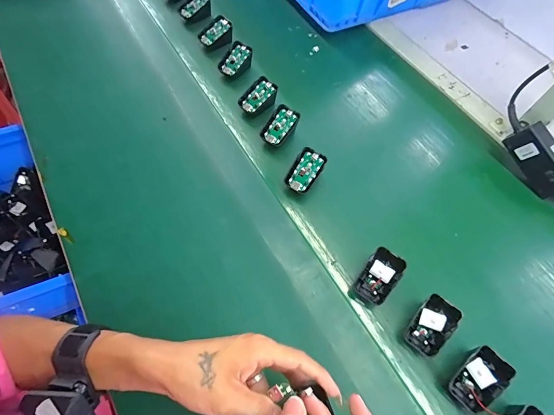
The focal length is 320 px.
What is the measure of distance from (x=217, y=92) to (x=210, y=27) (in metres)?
0.153

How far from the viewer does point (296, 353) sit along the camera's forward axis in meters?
0.281

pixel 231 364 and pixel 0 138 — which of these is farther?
pixel 0 138

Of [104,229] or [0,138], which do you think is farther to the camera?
[0,138]

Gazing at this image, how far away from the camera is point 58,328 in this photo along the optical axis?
12.07 inches

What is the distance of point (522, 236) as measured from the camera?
487 mm

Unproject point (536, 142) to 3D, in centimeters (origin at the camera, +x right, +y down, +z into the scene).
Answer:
(39.4, -9.8, 48.3)

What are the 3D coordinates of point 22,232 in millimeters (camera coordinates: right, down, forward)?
(-551, 53, 687)

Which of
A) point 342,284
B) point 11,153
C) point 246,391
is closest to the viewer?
point 246,391

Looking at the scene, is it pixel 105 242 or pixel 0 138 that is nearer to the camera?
pixel 105 242

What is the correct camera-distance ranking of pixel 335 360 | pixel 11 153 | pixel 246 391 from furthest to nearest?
1. pixel 11 153
2. pixel 335 360
3. pixel 246 391

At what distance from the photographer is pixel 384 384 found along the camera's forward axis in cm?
37.4

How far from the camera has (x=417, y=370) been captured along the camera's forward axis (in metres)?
0.397

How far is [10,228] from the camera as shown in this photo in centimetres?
68.6

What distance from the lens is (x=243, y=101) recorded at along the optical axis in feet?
1.820

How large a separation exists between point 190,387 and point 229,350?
0.040m

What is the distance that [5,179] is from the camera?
0.729 metres

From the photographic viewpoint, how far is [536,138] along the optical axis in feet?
1.581

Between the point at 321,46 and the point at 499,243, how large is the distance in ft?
1.687

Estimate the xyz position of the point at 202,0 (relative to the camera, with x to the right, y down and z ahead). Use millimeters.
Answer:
(-161, -445, 685)

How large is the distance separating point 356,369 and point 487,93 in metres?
0.580

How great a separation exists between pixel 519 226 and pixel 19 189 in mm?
1001

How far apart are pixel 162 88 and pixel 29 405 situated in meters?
0.500
